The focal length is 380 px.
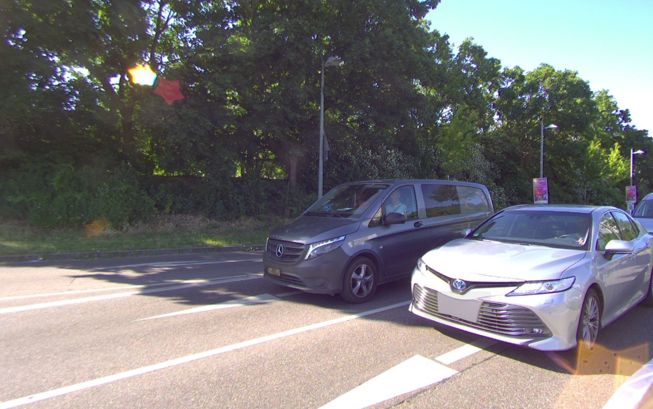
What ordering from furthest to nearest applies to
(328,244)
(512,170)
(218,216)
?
1. (512,170)
2. (218,216)
3. (328,244)

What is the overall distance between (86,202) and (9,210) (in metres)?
1.96

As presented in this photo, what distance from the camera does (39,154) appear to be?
13.6 meters

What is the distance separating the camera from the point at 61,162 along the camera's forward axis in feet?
41.3

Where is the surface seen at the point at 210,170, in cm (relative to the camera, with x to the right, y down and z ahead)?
(-403, -113, 1323)

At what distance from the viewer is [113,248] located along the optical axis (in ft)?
32.4

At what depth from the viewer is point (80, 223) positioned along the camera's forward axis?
11746mm

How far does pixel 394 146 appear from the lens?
23.4m

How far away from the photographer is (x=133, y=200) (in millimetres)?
12625

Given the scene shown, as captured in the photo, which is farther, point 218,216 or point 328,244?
point 218,216

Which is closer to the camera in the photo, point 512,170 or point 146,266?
point 146,266

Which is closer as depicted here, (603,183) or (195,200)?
(195,200)

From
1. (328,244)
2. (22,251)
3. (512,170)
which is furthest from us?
(512,170)

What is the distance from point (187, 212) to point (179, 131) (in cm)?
354

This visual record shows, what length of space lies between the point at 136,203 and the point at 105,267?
16.8 feet

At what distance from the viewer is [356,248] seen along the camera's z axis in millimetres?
5499

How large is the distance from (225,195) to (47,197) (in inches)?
223

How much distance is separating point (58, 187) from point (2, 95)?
317 centimetres

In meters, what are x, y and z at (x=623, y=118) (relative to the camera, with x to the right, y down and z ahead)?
(35.99, -10.00, 45.92)

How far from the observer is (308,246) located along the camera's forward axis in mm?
5487

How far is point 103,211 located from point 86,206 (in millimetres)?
622

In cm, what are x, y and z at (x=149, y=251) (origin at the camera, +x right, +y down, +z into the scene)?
(-465, 119, 1006)

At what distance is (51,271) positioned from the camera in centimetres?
768
